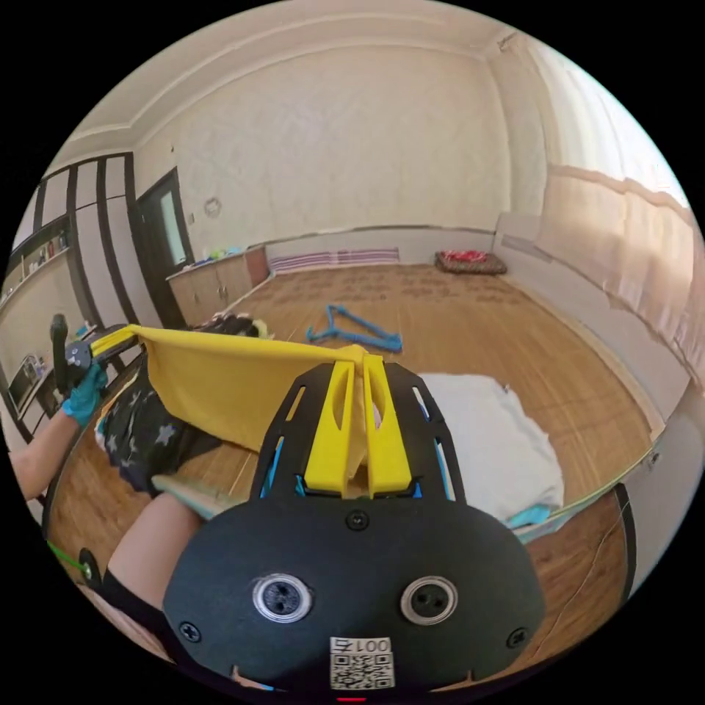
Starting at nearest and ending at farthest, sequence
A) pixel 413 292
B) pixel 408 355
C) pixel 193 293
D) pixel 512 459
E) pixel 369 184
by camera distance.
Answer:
1. pixel 512 459
2. pixel 408 355
3. pixel 413 292
4. pixel 369 184
5. pixel 193 293

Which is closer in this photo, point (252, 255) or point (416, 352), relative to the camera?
point (416, 352)

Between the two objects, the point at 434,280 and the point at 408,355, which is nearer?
the point at 408,355

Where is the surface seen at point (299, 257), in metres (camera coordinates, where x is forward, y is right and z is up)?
(1.820, -0.534, 0.981)

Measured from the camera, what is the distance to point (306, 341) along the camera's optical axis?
0.757m

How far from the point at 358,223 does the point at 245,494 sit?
1985mm

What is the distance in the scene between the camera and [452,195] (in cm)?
137.0

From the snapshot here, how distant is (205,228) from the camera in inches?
65.23

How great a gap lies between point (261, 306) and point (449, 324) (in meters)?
1.076

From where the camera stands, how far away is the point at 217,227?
1.655 metres

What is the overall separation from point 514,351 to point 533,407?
10.59 inches

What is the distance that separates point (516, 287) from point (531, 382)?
1.086 m

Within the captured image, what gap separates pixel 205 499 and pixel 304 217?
2.073 metres

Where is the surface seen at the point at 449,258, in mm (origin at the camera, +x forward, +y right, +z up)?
(1482, 784, 824)

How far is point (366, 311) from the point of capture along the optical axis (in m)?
0.958

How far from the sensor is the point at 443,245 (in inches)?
64.57

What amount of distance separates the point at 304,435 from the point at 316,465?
0.013m

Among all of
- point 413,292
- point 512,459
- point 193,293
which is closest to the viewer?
point 512,459

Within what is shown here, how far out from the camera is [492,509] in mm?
176

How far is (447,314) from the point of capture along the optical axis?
0.876 m

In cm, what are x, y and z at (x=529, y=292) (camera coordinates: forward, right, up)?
(106.8, 120.6, 45.4)

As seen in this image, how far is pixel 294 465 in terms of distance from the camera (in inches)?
2.46
